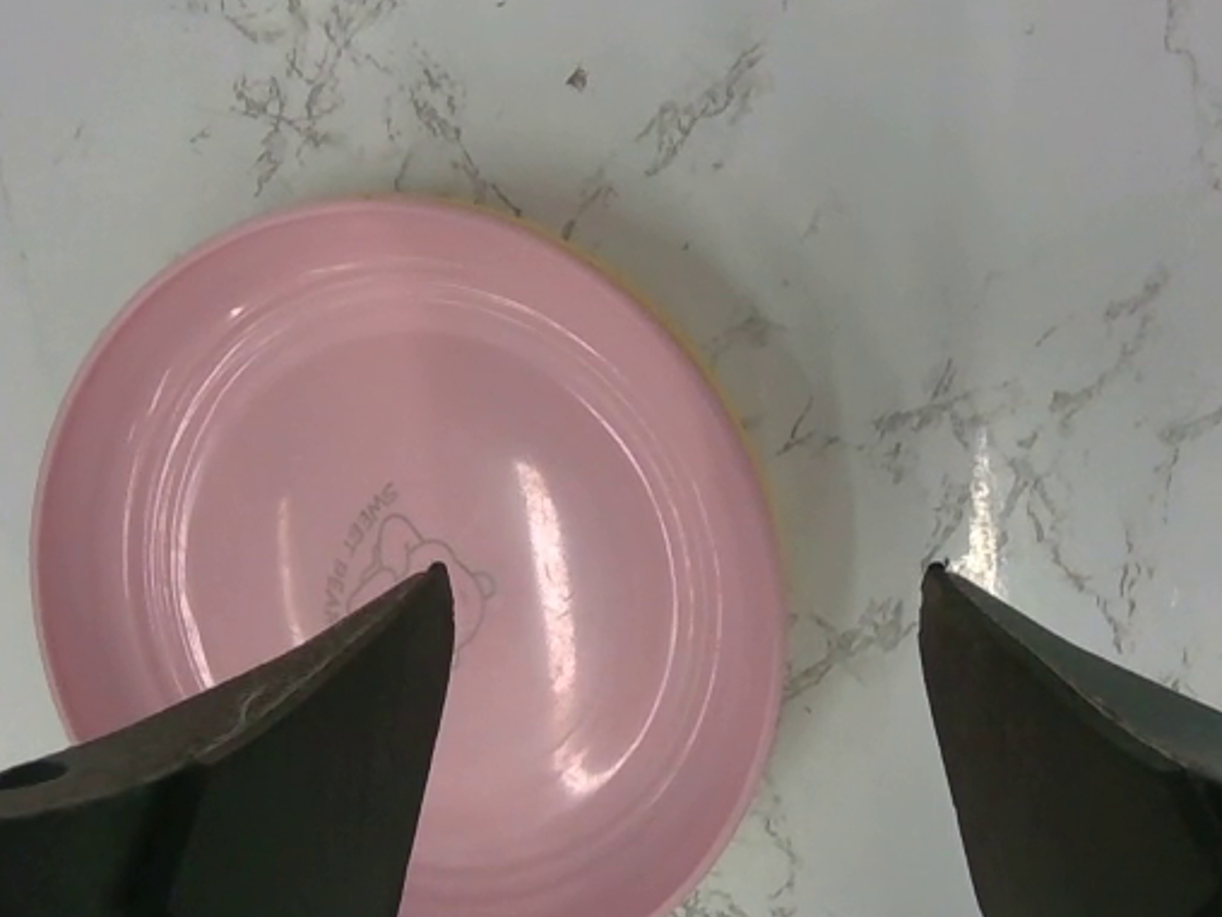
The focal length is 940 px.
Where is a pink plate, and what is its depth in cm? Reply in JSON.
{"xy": [354, 395], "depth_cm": 25.2}
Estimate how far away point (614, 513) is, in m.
0.248
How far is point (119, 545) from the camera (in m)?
0.253
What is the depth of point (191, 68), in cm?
25.2
